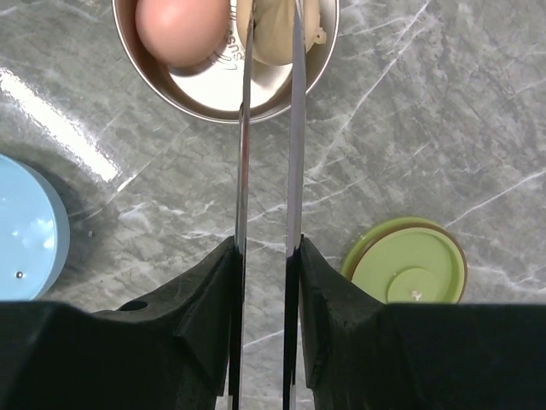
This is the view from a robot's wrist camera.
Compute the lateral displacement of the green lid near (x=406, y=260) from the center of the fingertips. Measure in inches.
It comes to 4.4 in to the right.
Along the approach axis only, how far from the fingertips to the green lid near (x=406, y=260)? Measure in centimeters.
6.4 cm along the approach axis.
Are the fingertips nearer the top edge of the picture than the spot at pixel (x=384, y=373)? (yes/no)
Yes.
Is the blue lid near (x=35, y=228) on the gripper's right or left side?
Pretty sure it's left.
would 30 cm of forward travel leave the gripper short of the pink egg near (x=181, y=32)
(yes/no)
No
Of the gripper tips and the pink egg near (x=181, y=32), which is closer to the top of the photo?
The pink egg near (x=181, y=32) is closer to the top edge than the gripper tips.
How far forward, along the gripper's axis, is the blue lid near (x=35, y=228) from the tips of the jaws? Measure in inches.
The blue lid near (x=35, y=228): 2.0 in.
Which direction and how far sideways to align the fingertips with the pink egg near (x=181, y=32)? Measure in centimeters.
Probably 5.0 cm to the left.
